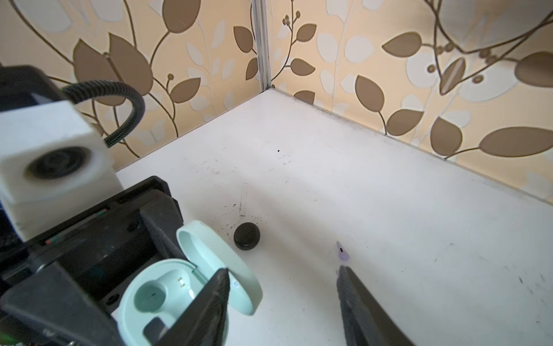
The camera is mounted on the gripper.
1. For grasp planning: is the width of the round black case at (246, 236) less than 99 mm?
a: No b: Yes
b
2. Looking at the mint charging case at (159, 296), would the round black case at (246, 236) have to come closer to the camera or go farther from it to end up there?
a: closer b: farther
a
